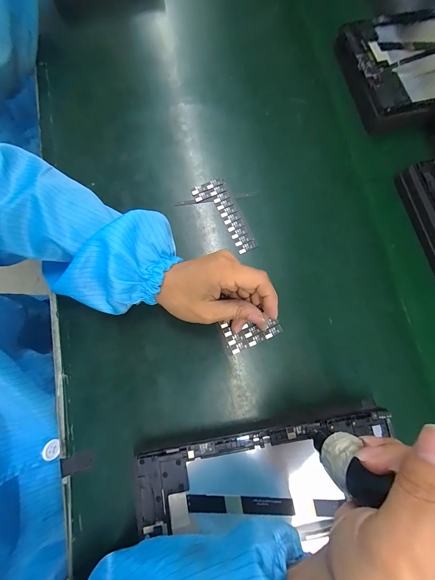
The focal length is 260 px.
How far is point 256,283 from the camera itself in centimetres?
22.1

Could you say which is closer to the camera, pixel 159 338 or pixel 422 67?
pixel 159 338

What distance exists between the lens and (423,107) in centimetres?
33.6

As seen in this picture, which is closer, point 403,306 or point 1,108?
point 403,306

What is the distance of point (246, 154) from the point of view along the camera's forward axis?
1.090ft

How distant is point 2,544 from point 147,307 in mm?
233

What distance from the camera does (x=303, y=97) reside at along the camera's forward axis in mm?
343

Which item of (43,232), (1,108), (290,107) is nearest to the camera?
(43,232)

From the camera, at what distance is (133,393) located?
27.3 cm

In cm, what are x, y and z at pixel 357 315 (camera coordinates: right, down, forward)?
(15.7, 2.8, 28.8)

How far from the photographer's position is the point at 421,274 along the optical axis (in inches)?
11.76

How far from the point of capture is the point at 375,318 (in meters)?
0.288

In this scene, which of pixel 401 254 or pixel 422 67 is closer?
pixel 401 254

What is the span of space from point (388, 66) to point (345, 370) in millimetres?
394

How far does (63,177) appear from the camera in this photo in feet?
0.869

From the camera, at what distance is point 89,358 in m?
0.280

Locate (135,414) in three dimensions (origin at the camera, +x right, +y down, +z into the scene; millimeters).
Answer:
(-86, 130, 269)

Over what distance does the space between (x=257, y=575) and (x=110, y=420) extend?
187 mm

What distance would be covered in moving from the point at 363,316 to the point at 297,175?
18.9 centimetres

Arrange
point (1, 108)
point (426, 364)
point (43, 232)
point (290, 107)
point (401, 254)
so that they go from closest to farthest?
1. point (43, 232)
2. point (426, 364)
3. point (401, 254)
4. point (290, 107)
5. point (1, 108)

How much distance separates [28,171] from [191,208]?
0.542 feet

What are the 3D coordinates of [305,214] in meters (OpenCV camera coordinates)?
(0.106, -0.091, 0.311)
